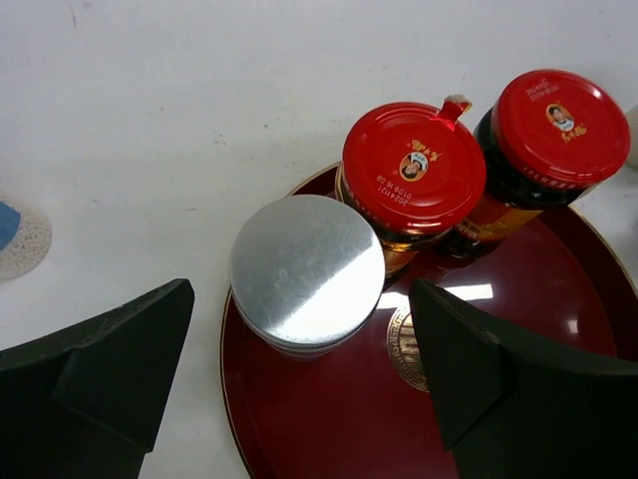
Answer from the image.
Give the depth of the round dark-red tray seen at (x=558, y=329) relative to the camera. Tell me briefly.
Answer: Looks like 0.291 metres.
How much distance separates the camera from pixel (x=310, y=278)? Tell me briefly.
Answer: Maybe 0.140 metres.
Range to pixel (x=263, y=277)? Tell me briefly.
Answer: It's roughly 0.140 metres from the lens.
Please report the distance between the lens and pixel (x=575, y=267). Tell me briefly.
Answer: 0.307 metres from the camera.
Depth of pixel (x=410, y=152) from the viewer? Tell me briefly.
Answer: 0.176 metres from the camera.
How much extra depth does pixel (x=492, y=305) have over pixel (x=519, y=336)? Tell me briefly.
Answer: Roughly 0.208 metres.
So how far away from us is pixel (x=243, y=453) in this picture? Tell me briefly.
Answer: About 0.234 metres from the camera.
